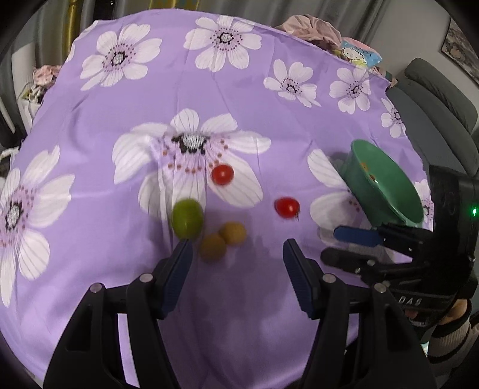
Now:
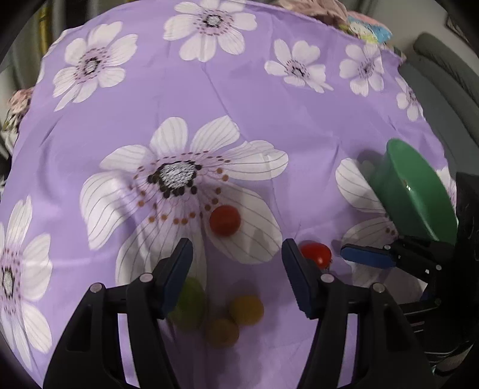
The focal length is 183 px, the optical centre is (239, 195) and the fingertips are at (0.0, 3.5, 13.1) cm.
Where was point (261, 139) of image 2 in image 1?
[253, 131]
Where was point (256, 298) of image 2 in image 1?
[242, 227]
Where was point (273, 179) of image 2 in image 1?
[259, 154]
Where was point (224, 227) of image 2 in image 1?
[221, 180]
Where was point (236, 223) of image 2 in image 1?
[230, 178]
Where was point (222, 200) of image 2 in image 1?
[222, 162]
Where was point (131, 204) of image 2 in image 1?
[157, 152]
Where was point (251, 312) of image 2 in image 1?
[238, 236]
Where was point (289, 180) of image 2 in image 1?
[271, 157]
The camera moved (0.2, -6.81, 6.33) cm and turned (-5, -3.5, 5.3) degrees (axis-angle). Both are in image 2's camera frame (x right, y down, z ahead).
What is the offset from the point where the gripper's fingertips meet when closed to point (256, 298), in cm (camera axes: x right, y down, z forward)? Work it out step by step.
Same point in image 1: (242, 227)
Lens distortion: too large to triangulate
Depth: about 12.8 cm
Right of the camera: about 1.3 cm
Down from the camera: about 8.1 cm
Offset = (right, down, depth) - fingertips = (1.3, 8.1, 12.8) - (0.0, 3.5, 13.1) = (1.3, 4.6, -0.3) cm
Between the fingers? no
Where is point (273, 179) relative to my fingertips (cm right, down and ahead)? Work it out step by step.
Same point in image 1: (259, 154)
Lens distortion: small
Corrected for the turn = (259, 154) rotated by (5, 3.5, -5.3) degrees = (266, 134)
Disparity in y = 134 - 179 = -45 px
Pixels from centre = 134 - 195 = -61 px
Depth = (focal length * move down - pixels from centre * move ahead) / disparity = (183 * (-6.81) - (-61) * 6.33) / (-45) = (-1246.23 - (-386.13)) / (-45) = -860.1 / (-45) = 19.1 cm
Right of the camera = (x - centre x) * depth / focal length = (273 - 239) * 19.1 / 183 = 3.5 cm
Down from the camera = (y - centre y) * depth / focal length = (179 - 195) * 19.1 / 183 = -1.7 cm
Offset = (right, down, depth) - fingertips = (3.5, -1.7, 19.1) - (0.0, 3.5, 13.1) = (3.5, -5.2, 6.0) cm
Between the fingers? no
